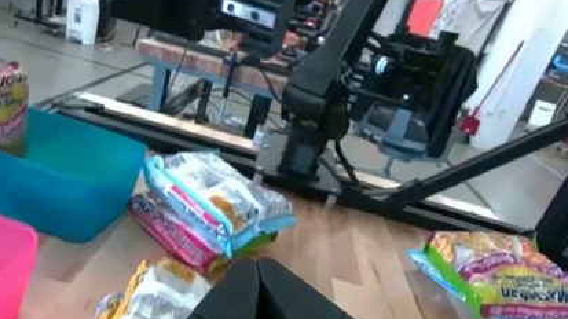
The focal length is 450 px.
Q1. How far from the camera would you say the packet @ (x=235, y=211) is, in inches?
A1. 15.9 in.

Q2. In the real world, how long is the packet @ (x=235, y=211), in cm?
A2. 13.7 cm.

